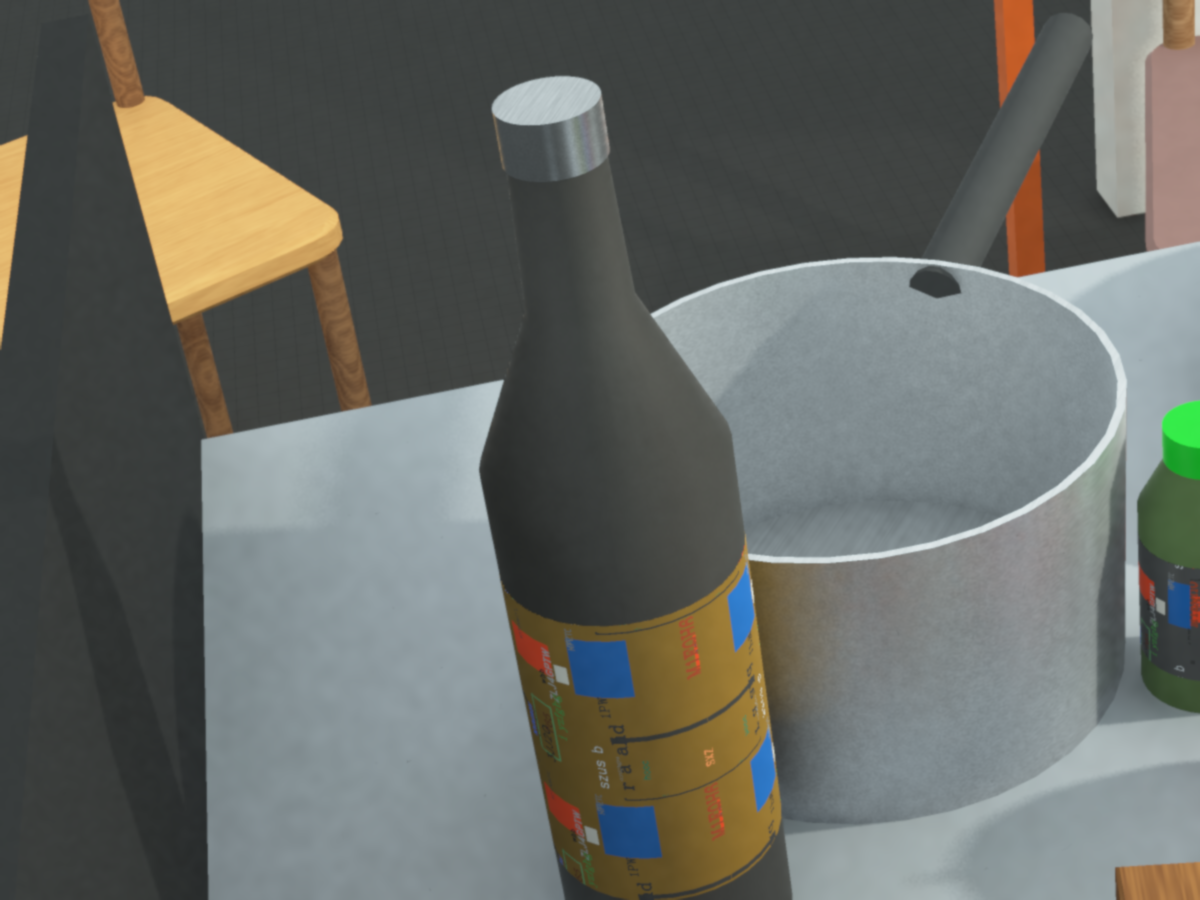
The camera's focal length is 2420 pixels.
Straight-line distance, the bottle at (622, 550) to the spot at (571, 627): 3.3cm.
Straight-line distance, the spot at (333, 552) to the pot at (919, 455): 25.1cm.
Straight-line distance, the spot at (453, 370) to the spot at (727, 582): 207.2cm.
Straight-line distance, the spot at (989, 354) to the spot at (1123, 116): 193.0cm.
